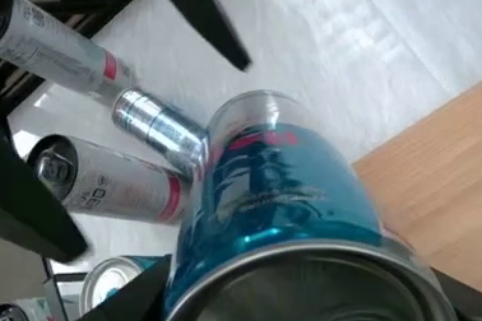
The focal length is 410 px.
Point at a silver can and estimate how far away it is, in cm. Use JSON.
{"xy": [22, 35], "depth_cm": 39.7}
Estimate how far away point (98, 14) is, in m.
0.536
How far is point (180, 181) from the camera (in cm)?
39.7
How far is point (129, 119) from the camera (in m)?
0.422
